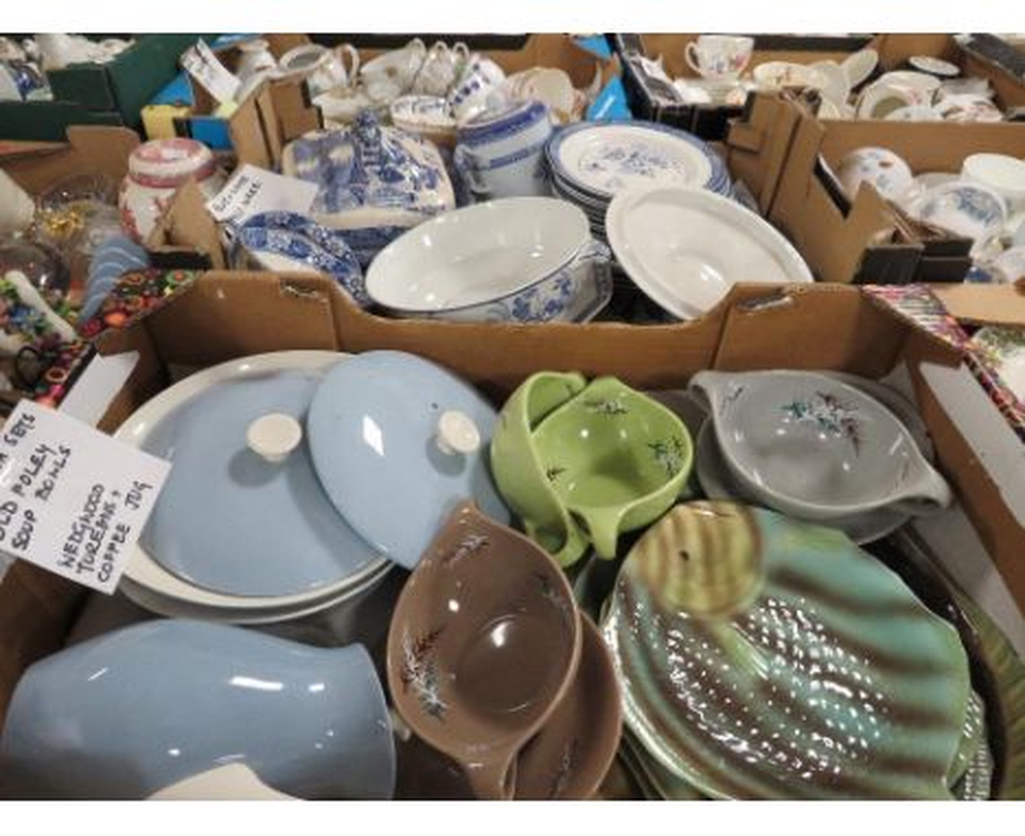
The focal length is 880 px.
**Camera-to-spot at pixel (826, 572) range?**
22.1 in

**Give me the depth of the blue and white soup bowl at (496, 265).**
28.5 in

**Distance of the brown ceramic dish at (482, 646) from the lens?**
21.5 in

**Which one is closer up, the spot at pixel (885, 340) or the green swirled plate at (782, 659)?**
the green swirled plate at (782, 659)

